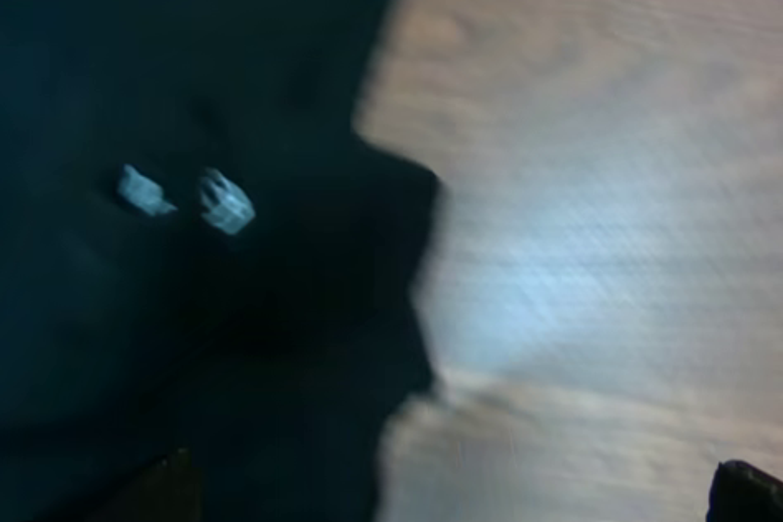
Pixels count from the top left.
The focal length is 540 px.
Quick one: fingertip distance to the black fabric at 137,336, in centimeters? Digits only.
13.0

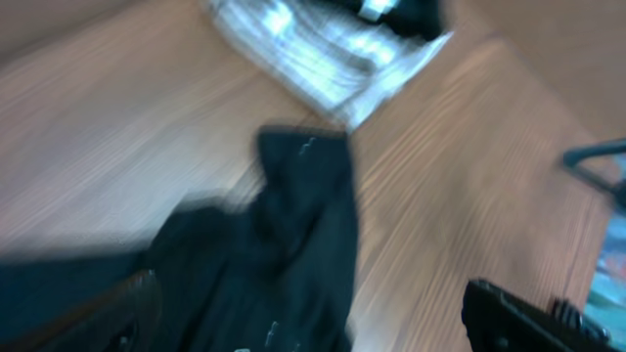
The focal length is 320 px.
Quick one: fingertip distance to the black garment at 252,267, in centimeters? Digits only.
23.5

